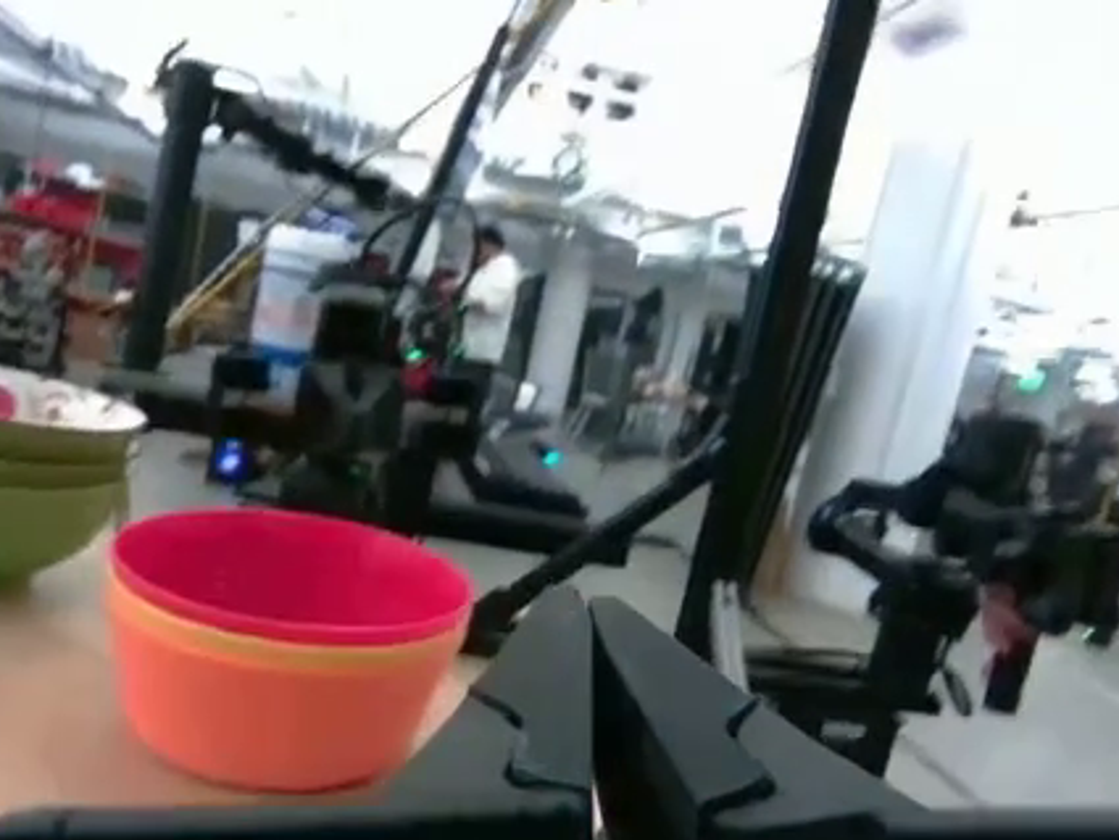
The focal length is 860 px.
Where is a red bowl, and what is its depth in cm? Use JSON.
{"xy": [275, 575], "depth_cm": 33.0}
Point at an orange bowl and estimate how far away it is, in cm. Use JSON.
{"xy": [290, 728], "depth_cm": 25.7}
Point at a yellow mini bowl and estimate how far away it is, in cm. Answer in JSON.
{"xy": [275, 654], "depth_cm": 24.5}
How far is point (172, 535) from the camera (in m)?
0.300
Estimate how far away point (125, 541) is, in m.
0.271
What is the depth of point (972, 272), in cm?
399.8
